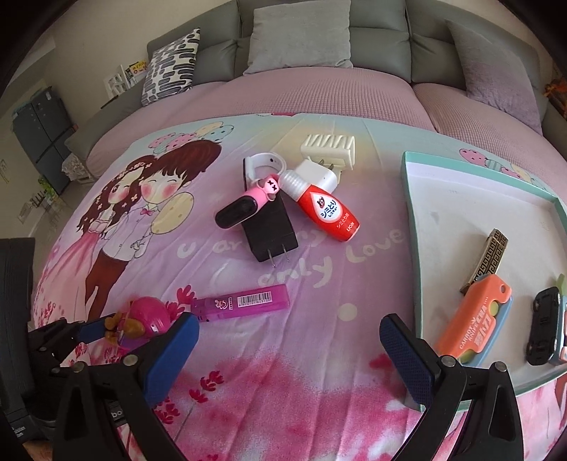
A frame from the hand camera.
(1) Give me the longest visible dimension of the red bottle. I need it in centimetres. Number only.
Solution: 7.5
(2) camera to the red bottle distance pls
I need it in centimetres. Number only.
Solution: 16.6
